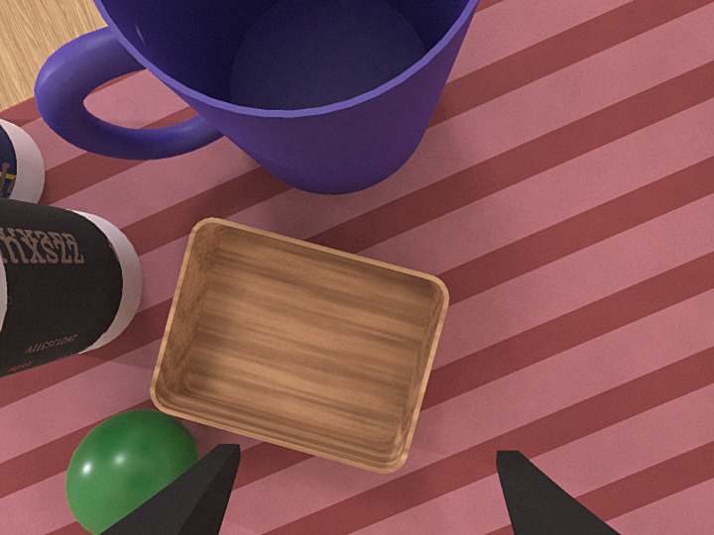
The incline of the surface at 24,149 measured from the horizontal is 90°.
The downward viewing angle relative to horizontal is 88°.
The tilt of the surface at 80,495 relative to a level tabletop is 22°.
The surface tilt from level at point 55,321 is 90°.
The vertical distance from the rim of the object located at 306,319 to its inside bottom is 2.8 cm.
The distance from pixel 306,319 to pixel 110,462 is 8.0 cm.
